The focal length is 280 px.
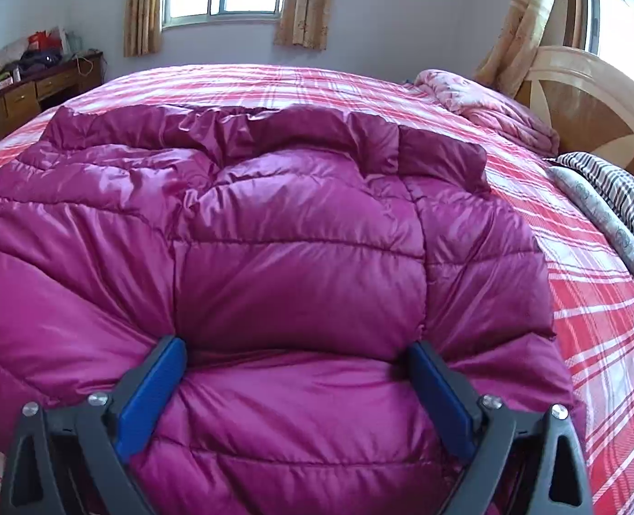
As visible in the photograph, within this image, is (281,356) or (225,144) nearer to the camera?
(281,356)

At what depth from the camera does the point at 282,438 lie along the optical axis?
3.15 inches

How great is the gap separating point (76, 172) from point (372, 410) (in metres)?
0.203

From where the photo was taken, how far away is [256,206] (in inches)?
4.75

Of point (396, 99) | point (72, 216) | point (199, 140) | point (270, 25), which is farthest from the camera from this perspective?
point (270, 25)

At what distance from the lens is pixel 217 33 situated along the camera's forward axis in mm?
1477

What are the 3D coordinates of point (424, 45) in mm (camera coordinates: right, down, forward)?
(843, -1588, 1533)

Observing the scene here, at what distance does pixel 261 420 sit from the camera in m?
0.084

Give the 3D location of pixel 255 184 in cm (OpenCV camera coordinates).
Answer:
(-2.9, -3.5, 13.0)

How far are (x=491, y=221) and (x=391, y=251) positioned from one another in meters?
0.075

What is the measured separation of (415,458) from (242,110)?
24.3cm

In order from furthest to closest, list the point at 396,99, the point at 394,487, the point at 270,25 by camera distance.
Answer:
1. the point at 270,25
2. the point at 396,99
3. the point at 394,487

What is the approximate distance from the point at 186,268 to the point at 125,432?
2.80 inches

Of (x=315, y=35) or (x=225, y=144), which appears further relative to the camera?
(x=315, y=35)

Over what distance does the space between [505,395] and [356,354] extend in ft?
0.253

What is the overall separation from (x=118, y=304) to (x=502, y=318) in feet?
0.584

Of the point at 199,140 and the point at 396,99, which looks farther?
the point at 396,99

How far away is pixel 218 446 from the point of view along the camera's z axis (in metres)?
0.076

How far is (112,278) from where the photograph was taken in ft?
0.316

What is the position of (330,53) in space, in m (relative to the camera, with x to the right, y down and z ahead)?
(0.129, -1.487, 1.637)

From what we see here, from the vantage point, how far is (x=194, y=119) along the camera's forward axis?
0.176m

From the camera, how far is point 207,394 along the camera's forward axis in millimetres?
90

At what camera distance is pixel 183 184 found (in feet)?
0.436
